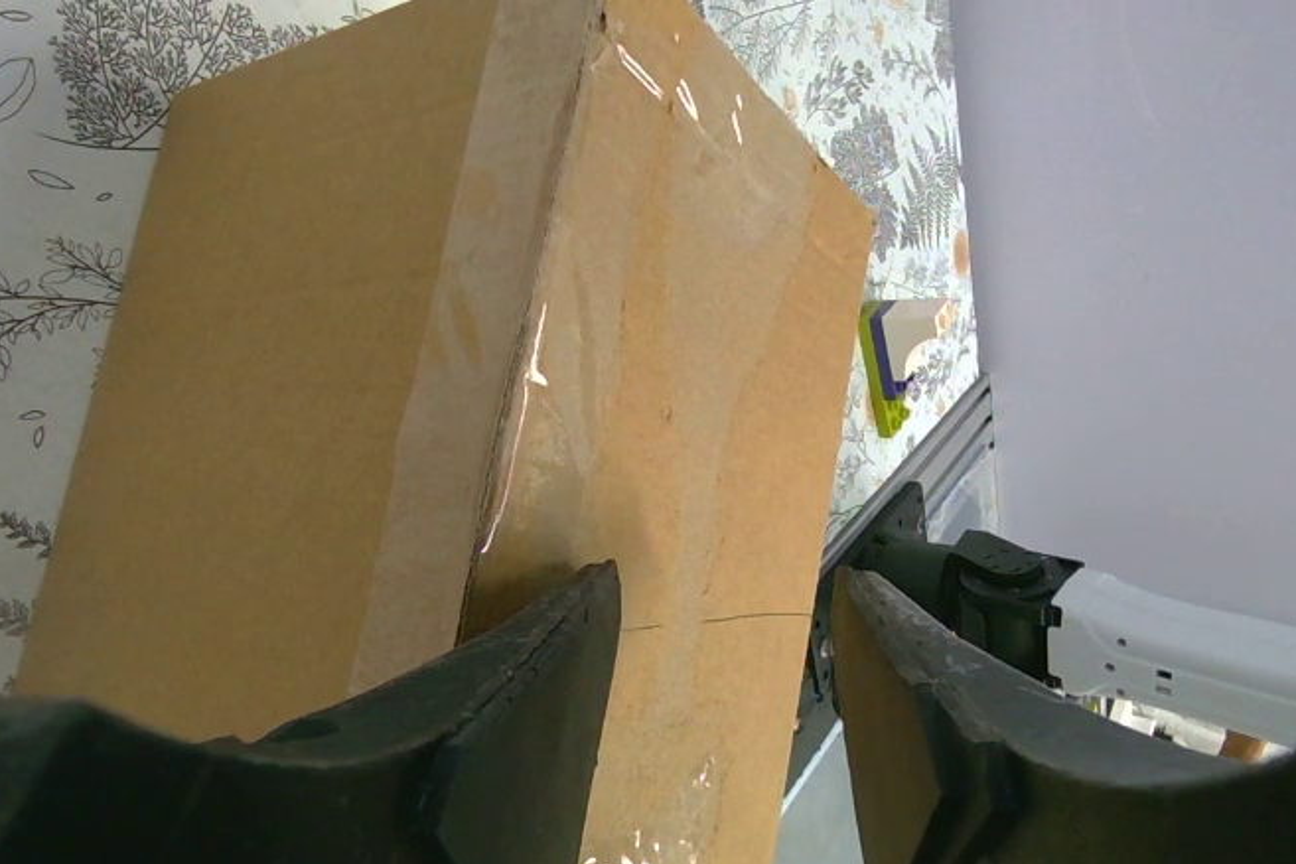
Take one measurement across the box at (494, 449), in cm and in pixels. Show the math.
True size ≈ 18.6 cm
Edges: (98, 386), (824, 502)
Size in the image = √((824 − 98)² + (502 − 386)²) = 735 px
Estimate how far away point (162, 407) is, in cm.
19.3
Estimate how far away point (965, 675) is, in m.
0.093
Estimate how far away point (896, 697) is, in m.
0.094
